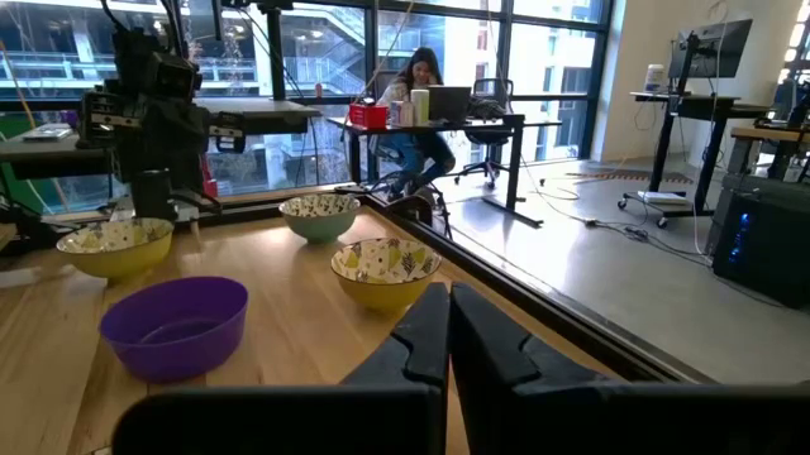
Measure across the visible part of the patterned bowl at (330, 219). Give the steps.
Physical size ≈ 10.0 cm
Edge pixels: (285, 218), (353, 218)
Size in the image = 353 − 285 = 68 px
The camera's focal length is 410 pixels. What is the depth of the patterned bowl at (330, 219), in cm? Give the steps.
Depth = focal length × physical size / size in the image = 410 × 10.0 / 68 = 60.3 cm
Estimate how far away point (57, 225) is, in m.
0.602
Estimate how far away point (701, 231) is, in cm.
304.2
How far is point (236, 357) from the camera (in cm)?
37.6
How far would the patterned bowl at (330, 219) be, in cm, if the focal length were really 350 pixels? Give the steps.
Depth = focal length × physical size / size in the image = 350 × 10.0 / 68 = 51.5 cm
